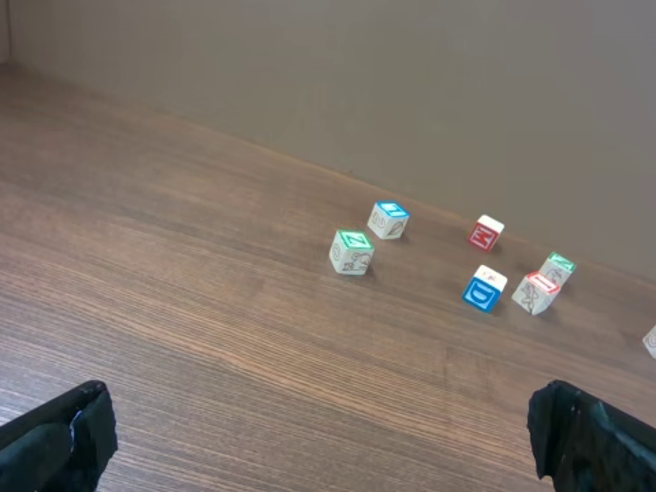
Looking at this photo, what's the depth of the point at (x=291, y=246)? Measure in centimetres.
44.1

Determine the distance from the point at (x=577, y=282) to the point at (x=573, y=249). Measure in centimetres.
8.4

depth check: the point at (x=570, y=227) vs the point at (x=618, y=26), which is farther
point at (x=570, y=227)

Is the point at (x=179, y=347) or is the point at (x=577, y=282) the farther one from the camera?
point at (x=577, y=282)

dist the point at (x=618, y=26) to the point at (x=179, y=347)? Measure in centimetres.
55.4

